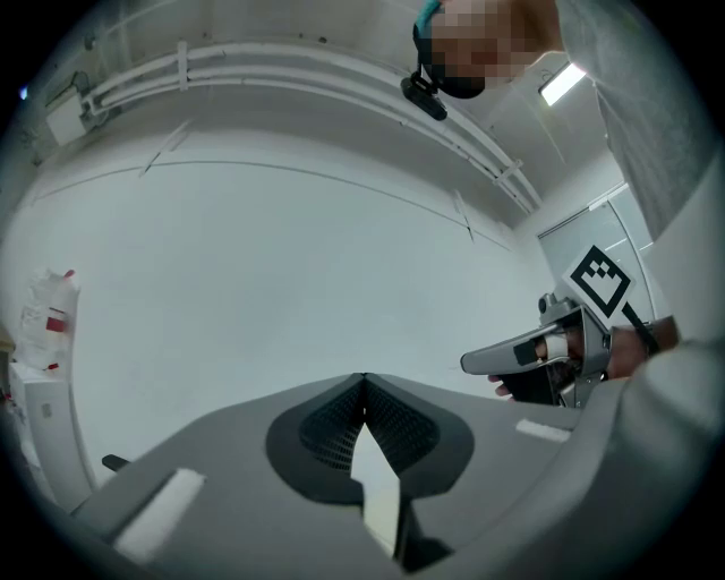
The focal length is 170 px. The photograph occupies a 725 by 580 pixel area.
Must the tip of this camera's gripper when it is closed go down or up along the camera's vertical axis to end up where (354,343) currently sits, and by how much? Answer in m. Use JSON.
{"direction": "down", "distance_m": 0.164}

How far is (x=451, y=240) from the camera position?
45.84 inches

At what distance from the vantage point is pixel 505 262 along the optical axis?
57.54 inches

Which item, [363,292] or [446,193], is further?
[446,193]

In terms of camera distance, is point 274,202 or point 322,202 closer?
point 274,202

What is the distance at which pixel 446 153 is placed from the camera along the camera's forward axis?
1.72 m

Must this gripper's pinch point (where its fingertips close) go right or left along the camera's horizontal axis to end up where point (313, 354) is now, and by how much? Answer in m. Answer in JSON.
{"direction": "left", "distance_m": 0.187}

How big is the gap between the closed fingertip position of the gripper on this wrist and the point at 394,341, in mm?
656

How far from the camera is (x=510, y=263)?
1509mm

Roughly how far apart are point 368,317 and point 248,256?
1.868 feet

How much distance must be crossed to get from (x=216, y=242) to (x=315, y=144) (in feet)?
3.54

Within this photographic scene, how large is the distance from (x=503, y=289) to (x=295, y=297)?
1.62 metres

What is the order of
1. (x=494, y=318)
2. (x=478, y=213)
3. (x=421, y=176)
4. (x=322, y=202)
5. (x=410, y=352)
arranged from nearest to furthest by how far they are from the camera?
(x=410, y=352) → (x=322, y=202) → (x=494, y=318) → (x=421, y=176) → (x=478, y=213)

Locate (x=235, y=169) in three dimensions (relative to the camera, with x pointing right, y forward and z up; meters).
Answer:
(-0.735, 0.733, 0.698)

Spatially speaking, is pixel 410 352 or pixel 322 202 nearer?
pixel 410 352

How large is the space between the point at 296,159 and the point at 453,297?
53.05 inches

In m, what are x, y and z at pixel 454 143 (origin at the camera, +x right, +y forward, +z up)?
(0.802, 1.094, 1.262)

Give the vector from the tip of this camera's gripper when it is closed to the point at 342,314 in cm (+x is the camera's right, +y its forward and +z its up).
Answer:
(-8.6, 57.9, -4.9)

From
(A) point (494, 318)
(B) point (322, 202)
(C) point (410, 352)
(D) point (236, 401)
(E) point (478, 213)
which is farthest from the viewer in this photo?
(E) point (478, 213)

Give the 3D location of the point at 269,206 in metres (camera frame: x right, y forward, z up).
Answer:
(-0.456, 0.732, 0.407)

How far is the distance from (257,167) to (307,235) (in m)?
0.60

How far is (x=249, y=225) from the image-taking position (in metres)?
0.67

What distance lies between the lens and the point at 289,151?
3.114ft

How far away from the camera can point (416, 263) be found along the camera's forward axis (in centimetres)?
93.8

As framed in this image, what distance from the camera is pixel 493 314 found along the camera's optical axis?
1.07 m

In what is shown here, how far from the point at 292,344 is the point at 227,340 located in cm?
24.1

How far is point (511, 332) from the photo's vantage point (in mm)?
1096
